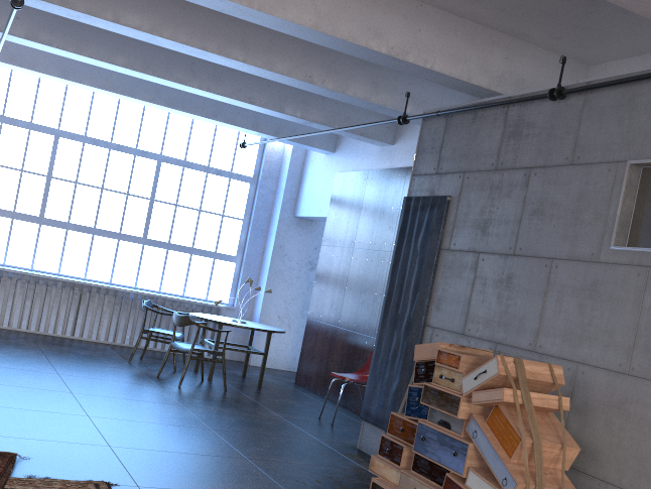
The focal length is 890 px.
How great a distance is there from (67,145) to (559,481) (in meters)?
10.4

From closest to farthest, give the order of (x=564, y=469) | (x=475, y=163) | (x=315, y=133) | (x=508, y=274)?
1. (x=564, y=469)
2. (x=508, y=274)
3. (x=475, y=163)
4. (x=315, y=133)

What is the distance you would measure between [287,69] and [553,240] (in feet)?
12.1

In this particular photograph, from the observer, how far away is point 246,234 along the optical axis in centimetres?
1483

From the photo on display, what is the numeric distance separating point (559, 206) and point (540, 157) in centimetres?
52

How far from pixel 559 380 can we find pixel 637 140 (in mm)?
1684

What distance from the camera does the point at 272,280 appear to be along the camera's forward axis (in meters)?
14.5

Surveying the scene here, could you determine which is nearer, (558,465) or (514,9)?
(558,465)

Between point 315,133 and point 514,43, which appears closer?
point 514,43

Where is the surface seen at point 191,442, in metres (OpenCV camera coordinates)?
(-1.12, 1.67, 7.53)

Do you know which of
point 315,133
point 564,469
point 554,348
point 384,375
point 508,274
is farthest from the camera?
point 315,133

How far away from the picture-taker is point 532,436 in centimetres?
525

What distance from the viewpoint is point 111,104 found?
1398 centimetres

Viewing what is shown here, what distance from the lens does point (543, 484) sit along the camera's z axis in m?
5.15

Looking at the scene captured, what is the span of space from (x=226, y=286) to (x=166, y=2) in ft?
22.4

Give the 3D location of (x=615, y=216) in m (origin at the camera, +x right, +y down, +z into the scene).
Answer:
(1.95, -0.19, 5.90)

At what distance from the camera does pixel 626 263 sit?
18.7 feet

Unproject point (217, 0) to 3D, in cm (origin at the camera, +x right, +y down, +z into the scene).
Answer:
(-81, -183, 697)

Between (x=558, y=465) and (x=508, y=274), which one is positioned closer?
(x=558, y=465)

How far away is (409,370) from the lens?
7954 millimetres

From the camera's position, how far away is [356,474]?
291 inches

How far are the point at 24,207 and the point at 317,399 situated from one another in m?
5.33

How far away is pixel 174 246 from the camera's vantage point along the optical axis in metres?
14.4
